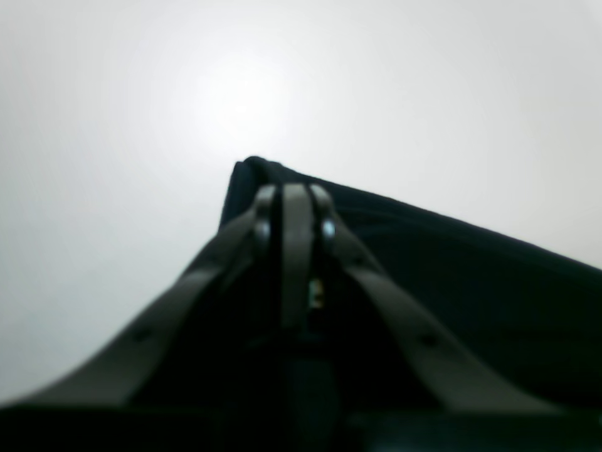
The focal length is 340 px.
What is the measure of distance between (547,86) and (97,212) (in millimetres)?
256

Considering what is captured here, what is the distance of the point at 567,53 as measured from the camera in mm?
215

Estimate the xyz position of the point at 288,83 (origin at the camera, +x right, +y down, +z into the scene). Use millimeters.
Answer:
(-6, -71, 170)

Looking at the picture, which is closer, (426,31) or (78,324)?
(78,324)

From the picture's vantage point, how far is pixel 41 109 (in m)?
0.142

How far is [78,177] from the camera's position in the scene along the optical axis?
5.64 inches

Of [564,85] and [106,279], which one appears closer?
[106,279]

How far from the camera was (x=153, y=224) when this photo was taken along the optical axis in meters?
0.149

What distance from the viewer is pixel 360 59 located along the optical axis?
0.180 metres

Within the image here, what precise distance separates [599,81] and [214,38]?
236 mm

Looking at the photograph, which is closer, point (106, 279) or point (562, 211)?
point (106, 279)

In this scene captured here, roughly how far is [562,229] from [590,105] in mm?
82

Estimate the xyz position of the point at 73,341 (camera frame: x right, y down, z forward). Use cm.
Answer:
(-9.6, 4.8, 13.7)

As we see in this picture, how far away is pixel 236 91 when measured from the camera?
0.163 m

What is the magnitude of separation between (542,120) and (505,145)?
3.2cm

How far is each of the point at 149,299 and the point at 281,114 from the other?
0.347ft

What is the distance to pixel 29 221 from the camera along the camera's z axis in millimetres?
137

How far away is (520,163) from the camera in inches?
7.88

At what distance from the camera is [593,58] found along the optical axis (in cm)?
22.0

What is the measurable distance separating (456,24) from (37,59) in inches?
8.43

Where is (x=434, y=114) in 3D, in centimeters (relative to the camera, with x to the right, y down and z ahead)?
(7.2, -6.0, 18.9)
